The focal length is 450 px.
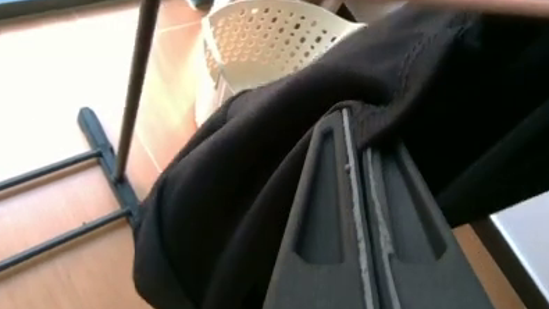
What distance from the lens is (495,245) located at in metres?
1.42

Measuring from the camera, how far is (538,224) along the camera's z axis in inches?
50.42

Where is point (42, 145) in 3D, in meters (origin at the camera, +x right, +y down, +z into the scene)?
(-0.550, -0.022, 1.137)

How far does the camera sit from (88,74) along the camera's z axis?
49.85 inches

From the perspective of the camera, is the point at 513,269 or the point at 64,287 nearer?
the point at 64,287

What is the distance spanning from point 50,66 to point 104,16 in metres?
0.23

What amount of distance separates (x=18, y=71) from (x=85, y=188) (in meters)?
0.36

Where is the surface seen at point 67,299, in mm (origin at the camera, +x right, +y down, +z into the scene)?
(-431, 305, 999)

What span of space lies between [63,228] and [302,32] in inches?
30.20

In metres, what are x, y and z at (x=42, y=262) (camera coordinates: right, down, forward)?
(-0.491, 0.229, 1.018)

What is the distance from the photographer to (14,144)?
1.12 metres

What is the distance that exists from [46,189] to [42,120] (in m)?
0.19

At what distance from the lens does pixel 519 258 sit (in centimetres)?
137.3

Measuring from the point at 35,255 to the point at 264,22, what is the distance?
0.77 meters

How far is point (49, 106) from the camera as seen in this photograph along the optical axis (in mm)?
1189

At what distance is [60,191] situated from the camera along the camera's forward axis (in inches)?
43.29

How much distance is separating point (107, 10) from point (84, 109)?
37.5 centimetres

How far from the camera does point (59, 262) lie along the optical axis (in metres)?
1.03

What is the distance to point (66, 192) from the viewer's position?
3.612 feet
